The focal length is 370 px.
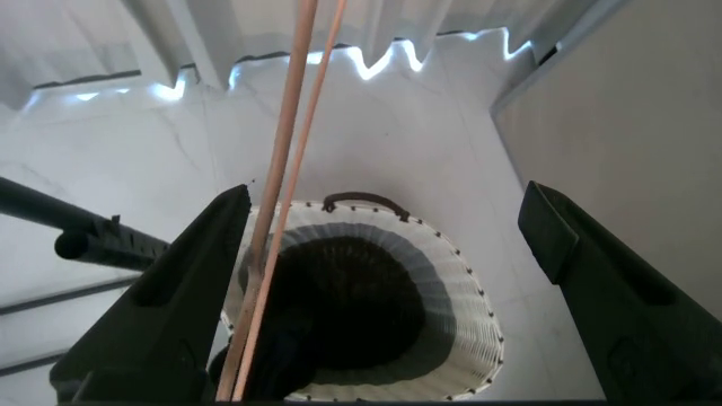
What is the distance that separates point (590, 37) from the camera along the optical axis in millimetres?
893

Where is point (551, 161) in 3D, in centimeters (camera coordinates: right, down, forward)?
(57.3, -12.7, 107.3)

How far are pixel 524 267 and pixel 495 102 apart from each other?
1.864 ft

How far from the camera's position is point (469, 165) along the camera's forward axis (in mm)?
1180

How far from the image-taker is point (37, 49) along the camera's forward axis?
95.6 cm

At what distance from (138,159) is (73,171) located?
0.557 feet

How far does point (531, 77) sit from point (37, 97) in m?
1.45

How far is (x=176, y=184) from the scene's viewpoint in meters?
1.04

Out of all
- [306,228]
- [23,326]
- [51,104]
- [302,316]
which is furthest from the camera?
[51,104]

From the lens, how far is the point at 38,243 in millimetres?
955

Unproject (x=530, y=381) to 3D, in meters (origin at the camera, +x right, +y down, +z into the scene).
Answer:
(0.493, 0.503, 1.028)

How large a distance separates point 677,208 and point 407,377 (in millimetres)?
687

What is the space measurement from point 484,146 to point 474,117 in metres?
0.10

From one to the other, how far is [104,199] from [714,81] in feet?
4.68

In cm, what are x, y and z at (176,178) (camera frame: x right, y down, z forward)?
(-51.9, -7.5, 104.8)

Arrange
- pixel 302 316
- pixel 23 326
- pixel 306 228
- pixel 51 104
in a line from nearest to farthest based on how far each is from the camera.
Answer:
pixel 302 316, pixel 306 228, pixel 23 326, pixel 51 104

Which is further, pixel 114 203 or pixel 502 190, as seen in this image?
pixel 502 190

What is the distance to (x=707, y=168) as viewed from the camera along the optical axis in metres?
0.71

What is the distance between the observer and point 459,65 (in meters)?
1.27

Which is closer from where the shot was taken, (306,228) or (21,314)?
(306,228)

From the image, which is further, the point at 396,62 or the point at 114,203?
the point at 396,62

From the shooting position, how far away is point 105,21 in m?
0.93

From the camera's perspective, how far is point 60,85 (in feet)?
3.45
